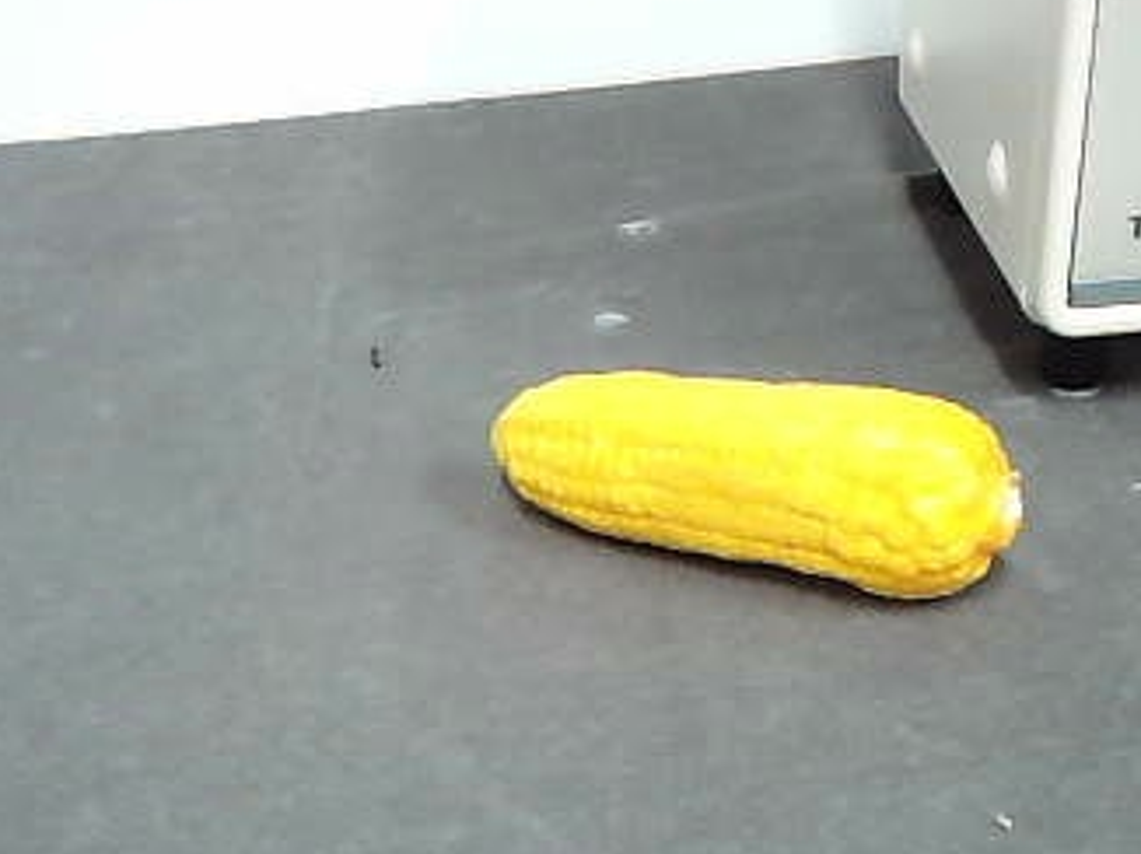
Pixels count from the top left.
The distance between the camera and the elongated bumpy yellow-orange vegetable at column 883, row 491 comes out to thirty-four centimetres.
The elongated bumpy yellow-orange vegetable at column 883, row 491 measures four centimetres across.
The physical length of the elongated bumpy yellow-orange vegetable at column 883, row 491 comes to roughly thirteen centimetres.
